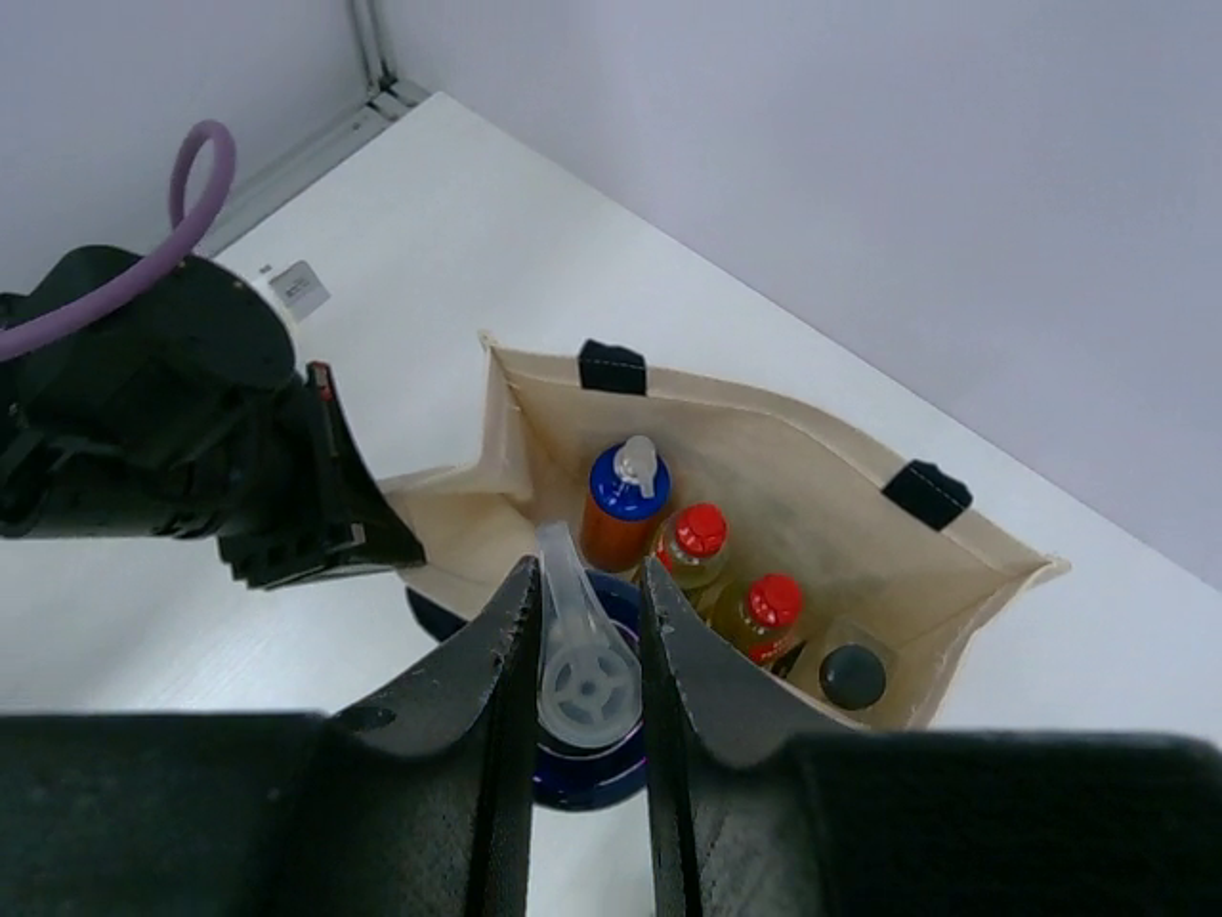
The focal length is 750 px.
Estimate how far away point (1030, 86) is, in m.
0.459
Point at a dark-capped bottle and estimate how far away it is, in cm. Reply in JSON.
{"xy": [854, 673], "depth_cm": 42.6}
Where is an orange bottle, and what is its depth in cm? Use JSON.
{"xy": [587, 694], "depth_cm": 13.8}
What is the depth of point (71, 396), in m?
0.224
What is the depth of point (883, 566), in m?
0.461
